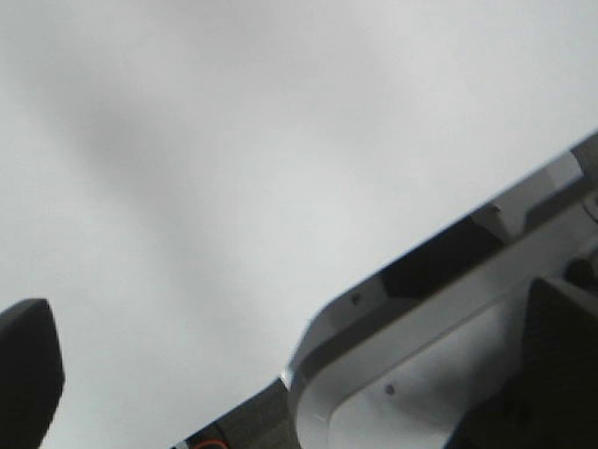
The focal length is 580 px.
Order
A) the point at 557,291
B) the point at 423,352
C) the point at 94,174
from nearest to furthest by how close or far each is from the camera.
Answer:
the point at 557,291
the point at 94,174
the point at 423,352

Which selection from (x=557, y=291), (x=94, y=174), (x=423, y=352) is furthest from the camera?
(x=423, y=352)

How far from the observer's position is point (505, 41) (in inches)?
12.89

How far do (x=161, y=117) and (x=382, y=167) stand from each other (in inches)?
4.99

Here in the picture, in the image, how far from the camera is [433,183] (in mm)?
341

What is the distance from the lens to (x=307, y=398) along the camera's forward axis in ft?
1.928

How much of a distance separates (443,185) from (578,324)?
24.5cm

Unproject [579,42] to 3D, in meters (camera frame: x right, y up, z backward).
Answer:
(0.164, 0.106, -0.337)

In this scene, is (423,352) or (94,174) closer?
(94,174)

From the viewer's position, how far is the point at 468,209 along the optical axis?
0.349 meters

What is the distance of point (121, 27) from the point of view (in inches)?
11.20

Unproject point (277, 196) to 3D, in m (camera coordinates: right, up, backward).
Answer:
(-0.012, 0.016, -0.325)

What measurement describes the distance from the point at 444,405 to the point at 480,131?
0.358m

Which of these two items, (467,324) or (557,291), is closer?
(557,291)

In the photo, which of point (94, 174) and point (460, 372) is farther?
point (460, 372)

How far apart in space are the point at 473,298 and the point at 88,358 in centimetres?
39.7

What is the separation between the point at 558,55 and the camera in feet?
1.102

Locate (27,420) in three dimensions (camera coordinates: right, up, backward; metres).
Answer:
(-0.050, -0.036, -0.109)

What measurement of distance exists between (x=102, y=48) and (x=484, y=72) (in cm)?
21.0

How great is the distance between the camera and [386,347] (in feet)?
1.931

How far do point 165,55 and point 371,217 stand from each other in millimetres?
145

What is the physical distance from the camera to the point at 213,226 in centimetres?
32.2

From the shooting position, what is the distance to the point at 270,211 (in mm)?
326
